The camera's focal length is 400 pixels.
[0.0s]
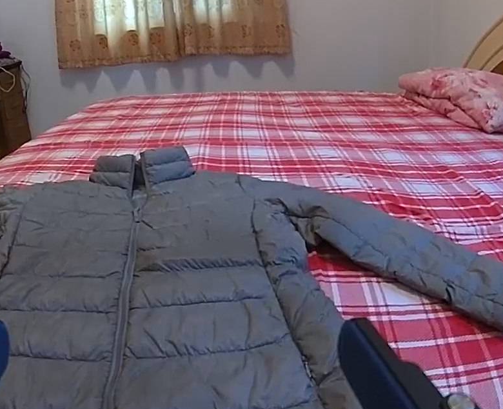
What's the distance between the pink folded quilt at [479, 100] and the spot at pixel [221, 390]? About 48.9 in
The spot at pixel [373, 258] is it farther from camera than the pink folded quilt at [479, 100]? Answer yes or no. No
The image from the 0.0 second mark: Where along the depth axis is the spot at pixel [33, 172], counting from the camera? About 31.8 in
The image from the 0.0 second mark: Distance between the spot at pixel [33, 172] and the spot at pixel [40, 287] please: About 19.8 in
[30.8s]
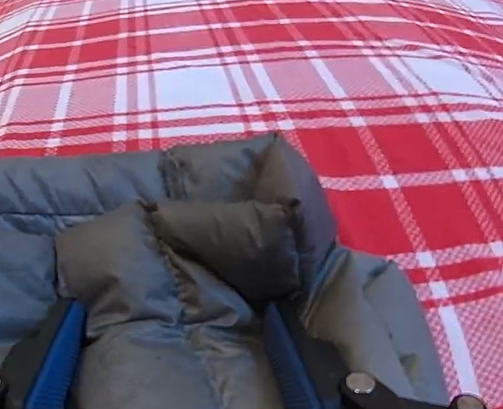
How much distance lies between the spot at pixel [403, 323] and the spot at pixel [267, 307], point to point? About 1.8 in
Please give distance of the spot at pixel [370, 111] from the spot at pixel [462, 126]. About 2.1 in
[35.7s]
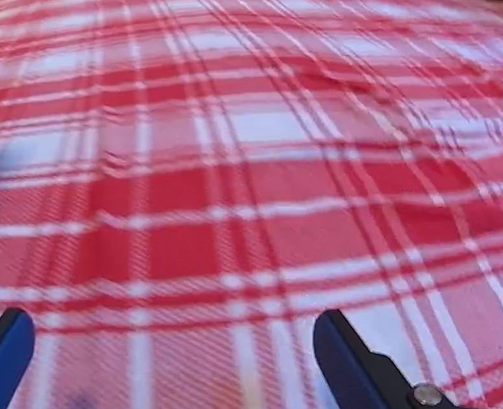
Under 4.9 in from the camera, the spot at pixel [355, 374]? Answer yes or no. Yes
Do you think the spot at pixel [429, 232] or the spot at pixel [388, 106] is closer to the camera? The spot at pixel [429, 232]
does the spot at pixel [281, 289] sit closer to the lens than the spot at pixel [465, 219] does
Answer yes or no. Yes
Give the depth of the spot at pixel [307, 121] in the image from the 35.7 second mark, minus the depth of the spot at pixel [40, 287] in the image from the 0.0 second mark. -5.8 in
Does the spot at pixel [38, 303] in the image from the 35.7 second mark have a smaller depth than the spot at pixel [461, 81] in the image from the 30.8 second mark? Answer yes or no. Yes
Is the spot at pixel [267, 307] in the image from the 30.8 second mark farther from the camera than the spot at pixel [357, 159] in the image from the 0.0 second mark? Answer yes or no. No
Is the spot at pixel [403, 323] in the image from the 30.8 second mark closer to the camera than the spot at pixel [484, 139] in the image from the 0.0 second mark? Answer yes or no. Yes
